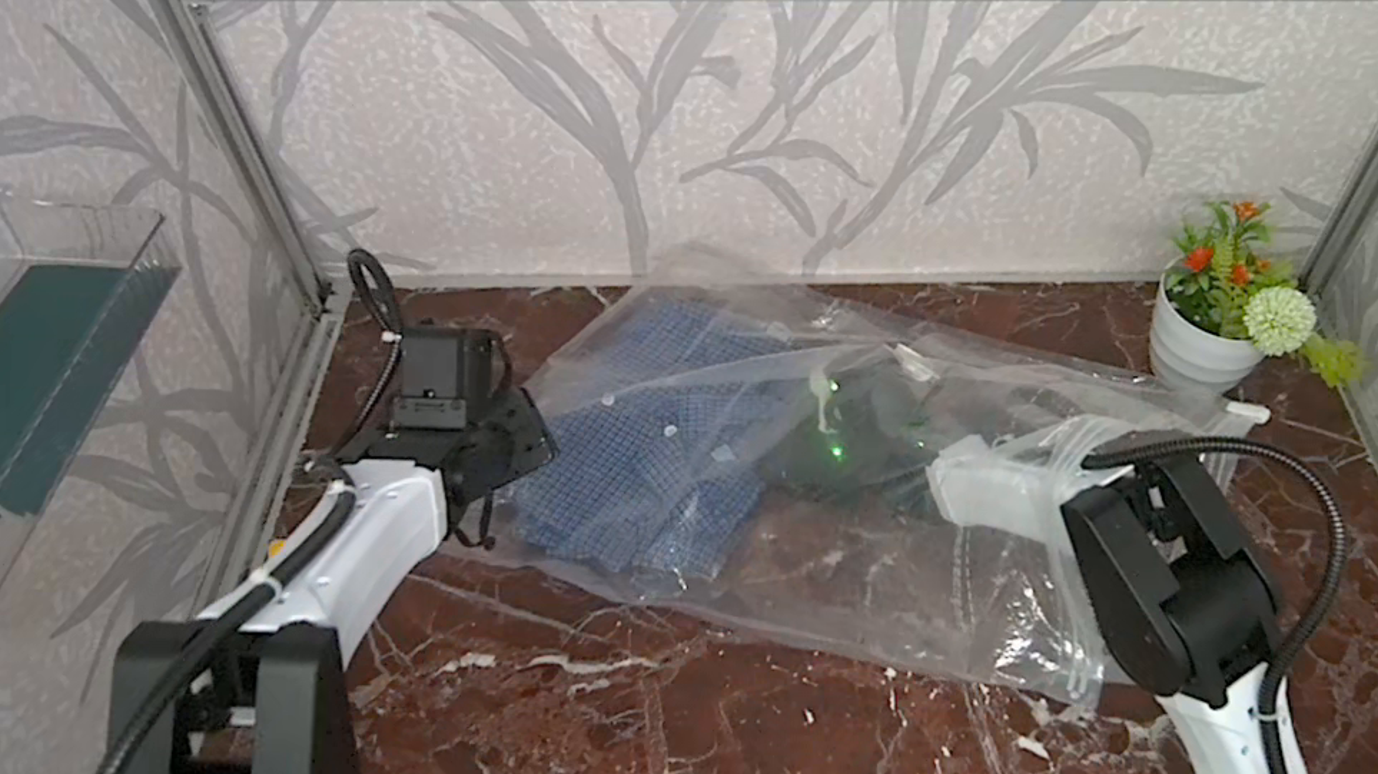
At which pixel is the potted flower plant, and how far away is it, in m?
(1222, 308), 1.031 m
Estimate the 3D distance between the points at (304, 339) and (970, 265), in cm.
79.3
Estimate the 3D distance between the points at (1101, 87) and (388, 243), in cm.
81.1
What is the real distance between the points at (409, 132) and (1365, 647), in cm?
105.4
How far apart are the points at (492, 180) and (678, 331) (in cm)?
27.1
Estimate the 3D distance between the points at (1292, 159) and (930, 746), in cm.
74.7
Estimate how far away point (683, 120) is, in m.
1.105
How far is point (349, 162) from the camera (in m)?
1.137
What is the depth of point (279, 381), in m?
1.207
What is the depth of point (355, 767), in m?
0.499
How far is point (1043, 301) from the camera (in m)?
1.219
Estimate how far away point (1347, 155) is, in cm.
114.1
